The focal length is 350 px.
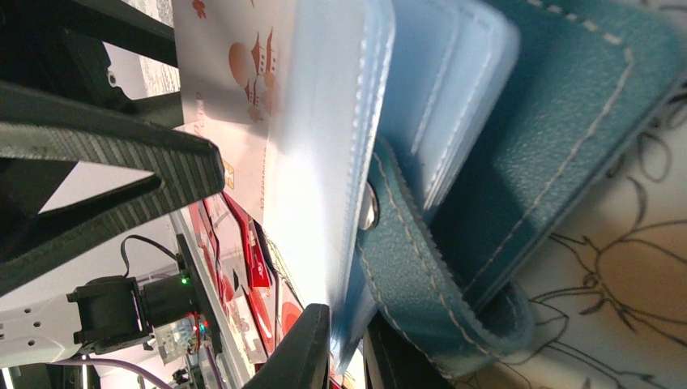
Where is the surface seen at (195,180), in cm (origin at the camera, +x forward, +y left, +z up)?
(8.9, 3.9, 0.4)

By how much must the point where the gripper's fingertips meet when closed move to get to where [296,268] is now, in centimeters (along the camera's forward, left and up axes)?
(1.1, 1.7, 1.2)

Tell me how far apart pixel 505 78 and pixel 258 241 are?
0.506 feet

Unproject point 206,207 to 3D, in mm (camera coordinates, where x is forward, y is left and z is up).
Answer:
(297, 119, -9)

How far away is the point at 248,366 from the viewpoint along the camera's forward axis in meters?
0.30

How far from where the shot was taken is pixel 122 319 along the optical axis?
0.41 m

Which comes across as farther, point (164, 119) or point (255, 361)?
point (255, 361)

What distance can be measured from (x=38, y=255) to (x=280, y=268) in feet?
0.28

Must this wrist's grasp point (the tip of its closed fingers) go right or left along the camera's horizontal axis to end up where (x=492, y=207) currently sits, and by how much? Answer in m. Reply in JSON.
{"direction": "right", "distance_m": 0.021}

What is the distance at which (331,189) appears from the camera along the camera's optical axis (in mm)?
73

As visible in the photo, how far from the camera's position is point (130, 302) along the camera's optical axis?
1.407 ft

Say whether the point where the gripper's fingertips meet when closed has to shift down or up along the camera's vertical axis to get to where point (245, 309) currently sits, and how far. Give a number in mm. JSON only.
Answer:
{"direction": "down", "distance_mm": 48}

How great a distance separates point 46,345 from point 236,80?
42.4 cm

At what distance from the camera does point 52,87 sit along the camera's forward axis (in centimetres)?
12.7

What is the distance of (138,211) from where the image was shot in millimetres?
93

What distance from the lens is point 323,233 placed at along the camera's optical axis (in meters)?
0.08

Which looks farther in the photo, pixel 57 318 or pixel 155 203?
pixel 57 318

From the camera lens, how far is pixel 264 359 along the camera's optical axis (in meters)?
0.24

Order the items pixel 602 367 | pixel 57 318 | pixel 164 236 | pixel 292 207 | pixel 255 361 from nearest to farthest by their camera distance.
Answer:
pixel 602 367
pixel 292 207
pixel 255 361
pixel 57 318
pixel 164 236

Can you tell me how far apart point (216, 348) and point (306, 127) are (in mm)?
428

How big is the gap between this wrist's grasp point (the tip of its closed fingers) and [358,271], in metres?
0.03

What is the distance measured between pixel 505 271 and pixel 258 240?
0.14 metres

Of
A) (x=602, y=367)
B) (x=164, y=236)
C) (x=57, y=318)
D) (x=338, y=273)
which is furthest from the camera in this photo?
(x=164, y=236)

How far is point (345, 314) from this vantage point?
3.16 inches

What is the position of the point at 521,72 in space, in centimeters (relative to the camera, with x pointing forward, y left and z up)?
(4.6, -2.3, 1.7)

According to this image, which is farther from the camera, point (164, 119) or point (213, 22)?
point (164, 119)

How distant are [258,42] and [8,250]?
8.6 cm
